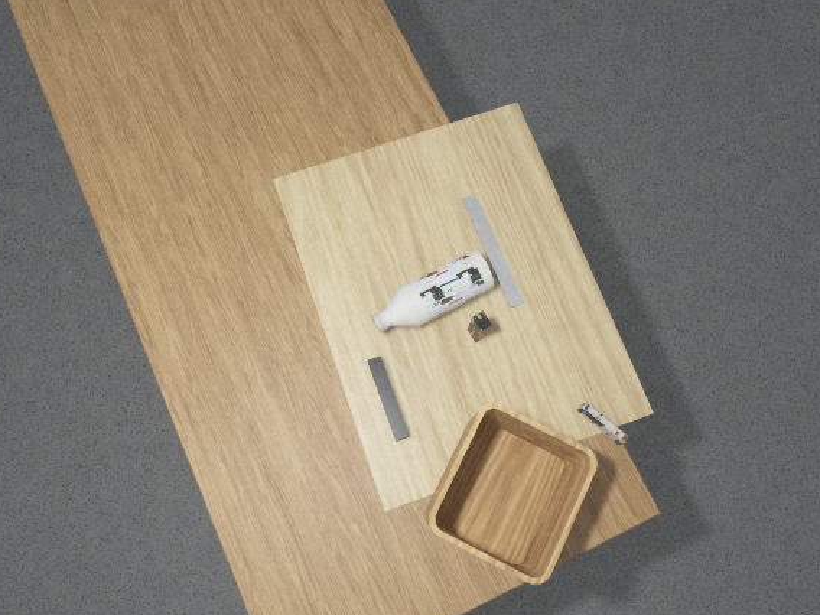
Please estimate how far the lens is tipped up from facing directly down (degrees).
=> 16
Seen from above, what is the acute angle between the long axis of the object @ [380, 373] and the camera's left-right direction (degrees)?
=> 70
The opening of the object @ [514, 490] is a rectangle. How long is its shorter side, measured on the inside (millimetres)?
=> 152
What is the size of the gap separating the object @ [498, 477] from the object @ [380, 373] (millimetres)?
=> 70
